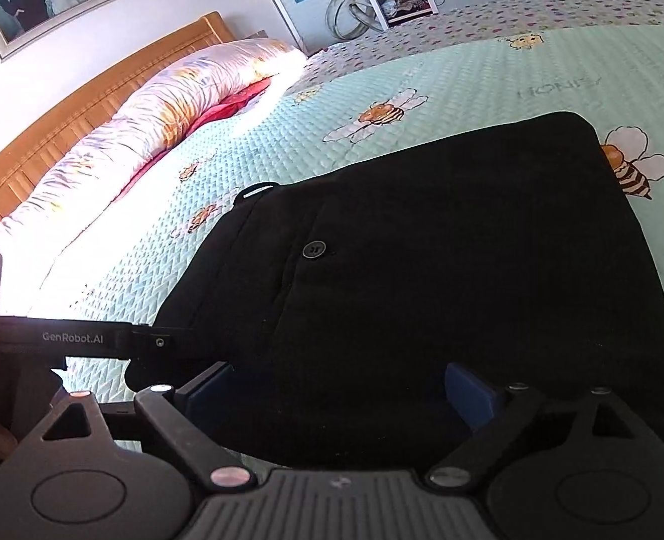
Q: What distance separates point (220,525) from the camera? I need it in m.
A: Close to 0.046 meters.
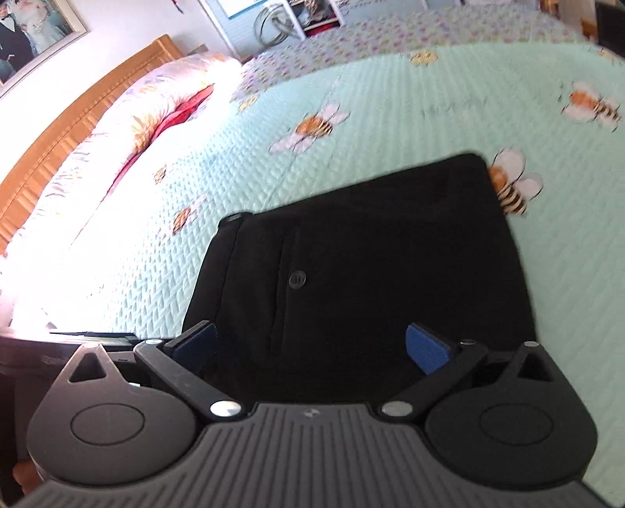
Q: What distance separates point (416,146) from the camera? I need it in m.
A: Close to 0.375 meters.
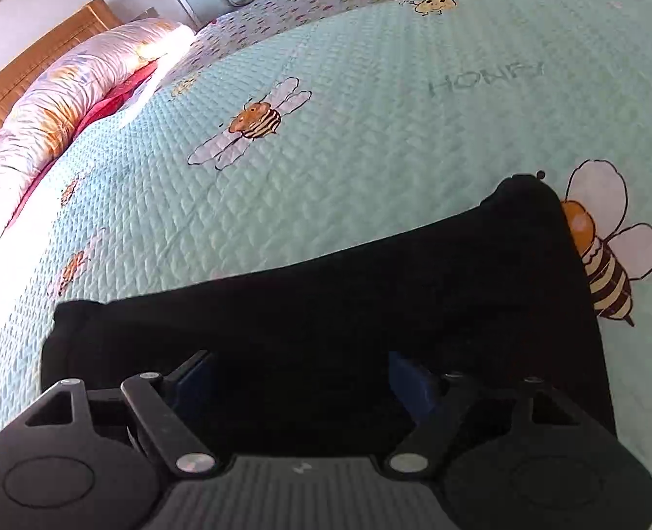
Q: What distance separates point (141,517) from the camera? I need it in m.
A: Close to 0.040 meters.
